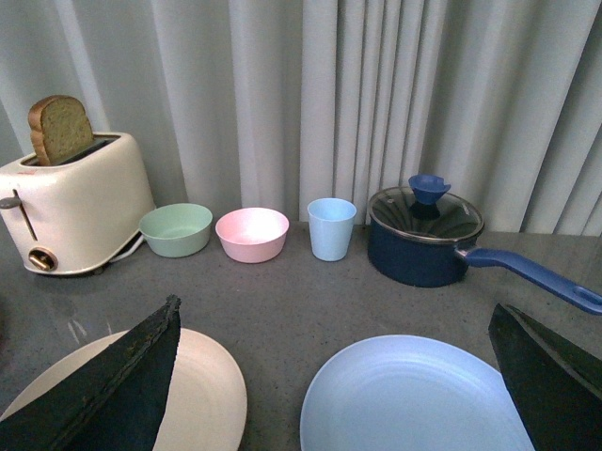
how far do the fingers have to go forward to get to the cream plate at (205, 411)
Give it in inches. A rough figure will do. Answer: Roughly 6 in ahead of the tips.
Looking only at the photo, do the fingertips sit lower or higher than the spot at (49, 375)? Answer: In the photo, the fingertips appear higher than the spot at (49, 375).
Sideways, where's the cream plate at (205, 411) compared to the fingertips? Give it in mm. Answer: Just about 101 mm to the left.
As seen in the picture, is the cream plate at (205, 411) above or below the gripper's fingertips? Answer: The cream plate at (205, 411) appears below the gripper's fingertips in the picture.
